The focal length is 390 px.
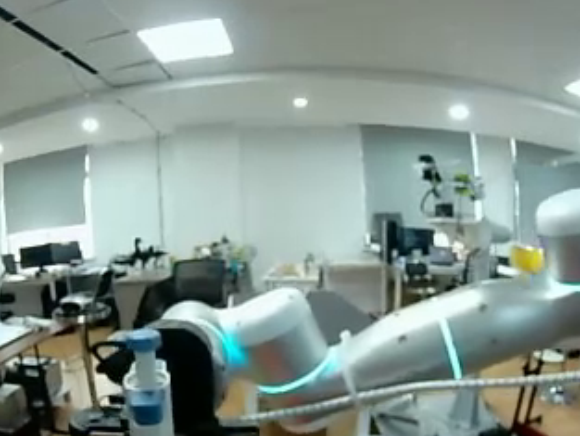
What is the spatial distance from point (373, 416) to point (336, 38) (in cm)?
264.1

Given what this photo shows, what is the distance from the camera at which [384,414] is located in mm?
2062

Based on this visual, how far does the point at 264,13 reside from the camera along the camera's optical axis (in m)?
2.415

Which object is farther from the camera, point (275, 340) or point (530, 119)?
point (530, 119)

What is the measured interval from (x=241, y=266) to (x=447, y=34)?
302.0cm

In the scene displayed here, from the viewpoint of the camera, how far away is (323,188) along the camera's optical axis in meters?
5.106

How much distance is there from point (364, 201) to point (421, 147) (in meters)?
1.145

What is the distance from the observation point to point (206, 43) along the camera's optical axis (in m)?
2.665

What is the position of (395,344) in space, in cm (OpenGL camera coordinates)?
(11.8, -13.1, -40.3)

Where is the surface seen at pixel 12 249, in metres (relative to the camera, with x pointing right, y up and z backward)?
(-4.254, -0.284, -4.996)

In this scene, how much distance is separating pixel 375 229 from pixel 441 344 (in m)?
4.836

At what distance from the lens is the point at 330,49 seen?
3.031 metres

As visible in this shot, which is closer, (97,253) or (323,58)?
(323,58)

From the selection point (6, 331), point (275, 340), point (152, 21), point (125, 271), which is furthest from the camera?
point (125, 271)

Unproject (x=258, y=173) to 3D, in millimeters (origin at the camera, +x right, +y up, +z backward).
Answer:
(-391, 577, -5061)

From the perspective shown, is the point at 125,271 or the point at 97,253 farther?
the point at 97,253

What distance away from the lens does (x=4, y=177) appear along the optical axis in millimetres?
5019

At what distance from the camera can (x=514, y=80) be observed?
3198 millimetres

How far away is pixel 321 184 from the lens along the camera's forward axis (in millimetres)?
5109

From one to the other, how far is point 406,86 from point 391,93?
299mm

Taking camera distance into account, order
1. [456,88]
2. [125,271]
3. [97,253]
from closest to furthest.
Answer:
[456,88]
[125,271]
[97,253]

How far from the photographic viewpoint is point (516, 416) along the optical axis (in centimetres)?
187.7

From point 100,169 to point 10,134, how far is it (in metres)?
1.522
